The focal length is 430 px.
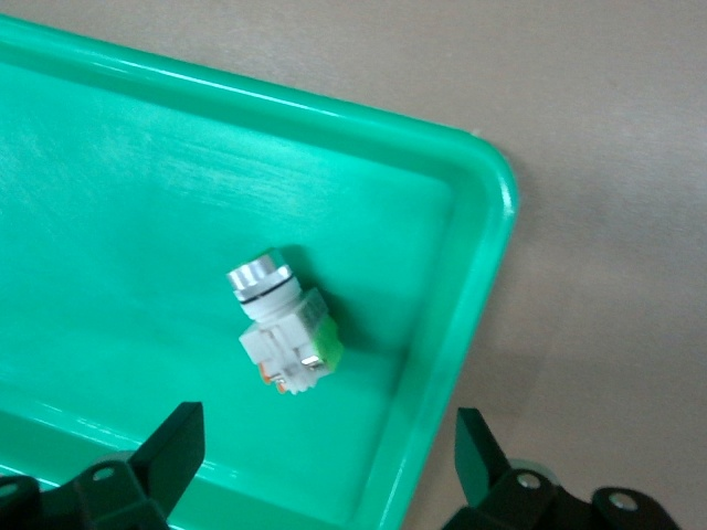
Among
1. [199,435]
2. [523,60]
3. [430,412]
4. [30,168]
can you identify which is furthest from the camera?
[30,168]

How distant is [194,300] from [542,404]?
0.184 meters

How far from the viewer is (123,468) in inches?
4.19

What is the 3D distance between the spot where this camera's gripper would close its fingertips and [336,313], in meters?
0.063

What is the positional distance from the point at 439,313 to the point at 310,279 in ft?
0.208

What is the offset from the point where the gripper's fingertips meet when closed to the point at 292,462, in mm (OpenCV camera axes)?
(-27, 48, 80)

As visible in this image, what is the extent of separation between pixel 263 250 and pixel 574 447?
18.4 cm

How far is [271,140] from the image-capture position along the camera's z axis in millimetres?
192

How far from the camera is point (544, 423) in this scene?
8.36 inches

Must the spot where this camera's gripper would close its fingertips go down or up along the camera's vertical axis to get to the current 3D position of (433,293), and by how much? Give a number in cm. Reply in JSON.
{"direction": "up", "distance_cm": 5.2}

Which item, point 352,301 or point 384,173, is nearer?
point 384,173

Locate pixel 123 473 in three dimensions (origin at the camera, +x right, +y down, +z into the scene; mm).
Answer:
(-58, 50, 105)

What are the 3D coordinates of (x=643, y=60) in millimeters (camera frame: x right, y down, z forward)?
(110, -80, 162)

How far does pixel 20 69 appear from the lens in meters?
0.202

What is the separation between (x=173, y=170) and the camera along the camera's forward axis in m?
0.205

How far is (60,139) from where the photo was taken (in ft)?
0.688

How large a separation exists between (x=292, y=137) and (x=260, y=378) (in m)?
0.127

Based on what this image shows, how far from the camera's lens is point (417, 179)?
187mm

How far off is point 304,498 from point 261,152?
0.197 meters

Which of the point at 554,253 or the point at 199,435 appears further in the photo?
the point at 554,253

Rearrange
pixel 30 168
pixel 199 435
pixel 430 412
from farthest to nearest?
1. pixel 30 168
2. pixel 430 412
3. pixel 199 435

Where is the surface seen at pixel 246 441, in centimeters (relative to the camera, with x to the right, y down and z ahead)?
(-6.4, 9.9, 24.6)

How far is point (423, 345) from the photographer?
0.199 m

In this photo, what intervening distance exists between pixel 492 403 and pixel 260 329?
0.396 ft

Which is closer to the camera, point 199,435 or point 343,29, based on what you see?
point 199,435

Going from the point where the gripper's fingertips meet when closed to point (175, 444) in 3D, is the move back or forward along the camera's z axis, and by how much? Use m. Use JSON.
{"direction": "back", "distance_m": 0.037}

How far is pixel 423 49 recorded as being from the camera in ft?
0.569
